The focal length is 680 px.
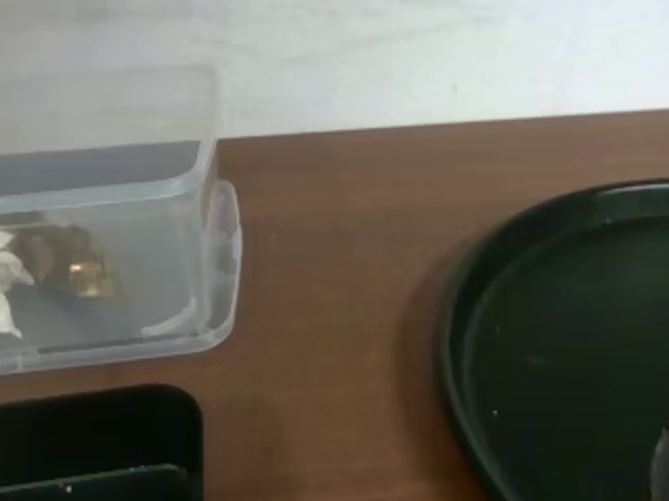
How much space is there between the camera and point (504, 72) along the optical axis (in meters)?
0.62

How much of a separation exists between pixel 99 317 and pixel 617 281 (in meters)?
0.30

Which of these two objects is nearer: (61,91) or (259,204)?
(259,204)

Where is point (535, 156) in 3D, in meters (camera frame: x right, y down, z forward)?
(0.166, -0.078, 0.563)

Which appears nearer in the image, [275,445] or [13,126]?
[275,445]

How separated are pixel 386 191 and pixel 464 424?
254 millimetres

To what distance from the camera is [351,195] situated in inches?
20.30

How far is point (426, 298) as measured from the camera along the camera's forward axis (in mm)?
401

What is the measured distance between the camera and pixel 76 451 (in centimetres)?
29.6

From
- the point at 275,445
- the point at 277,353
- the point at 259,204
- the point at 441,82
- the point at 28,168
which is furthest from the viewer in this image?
the point at 441,82

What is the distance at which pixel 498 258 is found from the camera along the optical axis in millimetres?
414

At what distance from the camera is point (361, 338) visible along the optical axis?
37.5 cm

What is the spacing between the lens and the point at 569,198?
447 mm

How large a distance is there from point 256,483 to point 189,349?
0.312ft

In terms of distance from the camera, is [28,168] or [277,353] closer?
[277,353]

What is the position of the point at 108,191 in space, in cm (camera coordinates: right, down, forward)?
(-10.3, -2.7, 30.9)

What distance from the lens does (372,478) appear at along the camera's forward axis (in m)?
0.30

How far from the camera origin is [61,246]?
1.074 feet

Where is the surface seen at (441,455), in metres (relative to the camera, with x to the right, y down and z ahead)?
(0.047, 0.091, 0.306)

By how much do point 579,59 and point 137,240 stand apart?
467 mm

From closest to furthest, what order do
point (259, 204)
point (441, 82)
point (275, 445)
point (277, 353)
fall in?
1. point (275, 445)
2. point (277, 353)
3. point (259, 204)
4. point (441, 82)

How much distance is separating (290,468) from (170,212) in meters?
0.13

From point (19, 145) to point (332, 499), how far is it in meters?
0.47
